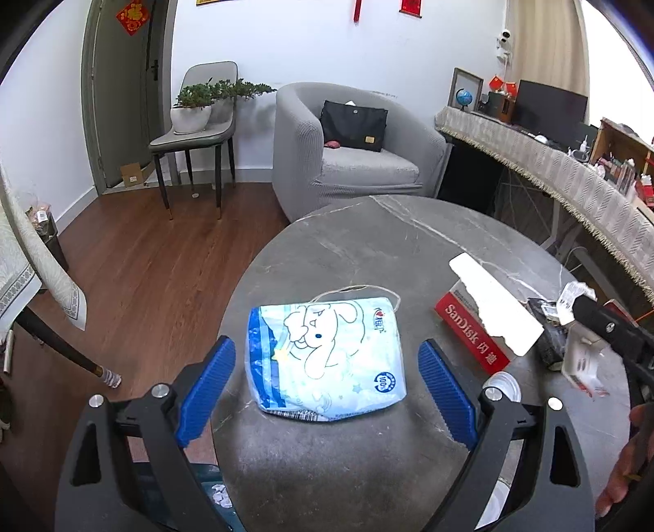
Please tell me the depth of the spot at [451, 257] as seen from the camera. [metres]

0.239m

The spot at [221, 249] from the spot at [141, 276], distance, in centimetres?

37.7cm

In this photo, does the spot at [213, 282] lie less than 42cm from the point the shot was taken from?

no

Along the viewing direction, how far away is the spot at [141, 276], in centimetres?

83.4cm

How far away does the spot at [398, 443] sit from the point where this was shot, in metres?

0.107m

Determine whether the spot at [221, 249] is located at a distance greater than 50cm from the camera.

yes

